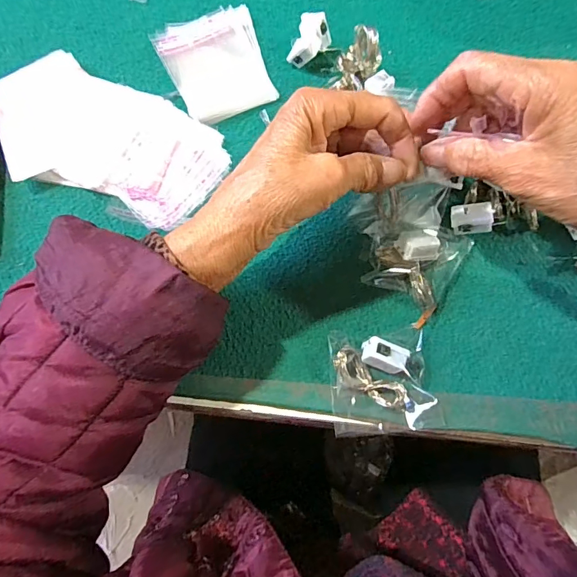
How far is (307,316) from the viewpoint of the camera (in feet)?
0.969

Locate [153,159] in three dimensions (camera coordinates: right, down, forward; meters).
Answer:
(-0.102, -0.098, 0.322)

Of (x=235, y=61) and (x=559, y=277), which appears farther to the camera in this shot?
(x=235, y=61)

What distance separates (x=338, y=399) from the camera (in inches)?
10.90

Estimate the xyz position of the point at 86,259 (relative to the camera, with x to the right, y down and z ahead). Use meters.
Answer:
(-0.102, -0.014, 0.216)

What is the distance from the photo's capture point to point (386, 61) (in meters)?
0.354

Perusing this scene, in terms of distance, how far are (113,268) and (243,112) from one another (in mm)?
190

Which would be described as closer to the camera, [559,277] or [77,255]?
[77,255]

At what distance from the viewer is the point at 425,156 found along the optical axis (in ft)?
0.828

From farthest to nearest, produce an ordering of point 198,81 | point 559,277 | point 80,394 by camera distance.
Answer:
point 198,81
point 559,277
point 80,394

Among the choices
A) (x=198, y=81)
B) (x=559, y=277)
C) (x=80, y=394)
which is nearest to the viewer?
(x=80, y=394)

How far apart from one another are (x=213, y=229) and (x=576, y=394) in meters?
0.257

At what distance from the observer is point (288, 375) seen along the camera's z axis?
11.25 inches

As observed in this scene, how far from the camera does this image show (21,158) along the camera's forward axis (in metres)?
0.316

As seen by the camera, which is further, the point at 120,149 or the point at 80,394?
the point at 120,149

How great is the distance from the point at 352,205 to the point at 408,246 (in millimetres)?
54

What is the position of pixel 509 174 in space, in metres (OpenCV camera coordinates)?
(0.111, -0.057, 0.215)

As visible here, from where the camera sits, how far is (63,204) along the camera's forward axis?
1.043ft

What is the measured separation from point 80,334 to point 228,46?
27.1 centimetres

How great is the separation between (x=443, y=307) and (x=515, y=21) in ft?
0.887

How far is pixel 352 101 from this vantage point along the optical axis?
0.732 feet

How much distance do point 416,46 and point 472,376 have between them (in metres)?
0.273

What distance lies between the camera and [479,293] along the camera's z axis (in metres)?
0.301
